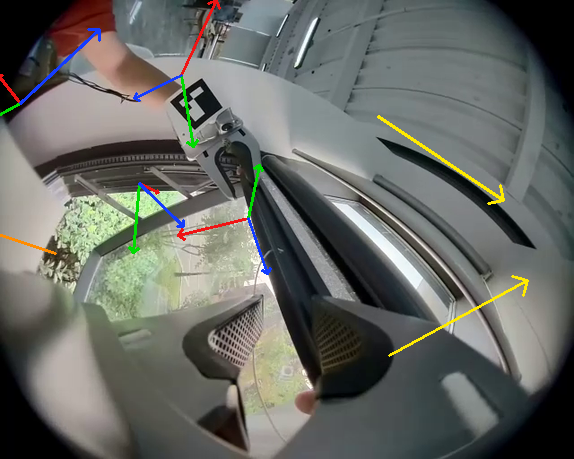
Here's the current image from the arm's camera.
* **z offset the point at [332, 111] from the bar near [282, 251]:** 24.9 centimetres
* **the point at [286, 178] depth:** 24.4 centimetres
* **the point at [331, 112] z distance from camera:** 38.2 centimetres
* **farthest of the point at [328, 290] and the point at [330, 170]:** The point at [330, 170]
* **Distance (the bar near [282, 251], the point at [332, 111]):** 53.2 centimetres
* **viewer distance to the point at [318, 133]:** 42.5 centimetres
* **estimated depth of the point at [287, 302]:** 10.5 centimetres
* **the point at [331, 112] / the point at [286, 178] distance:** 38.4 centimetres
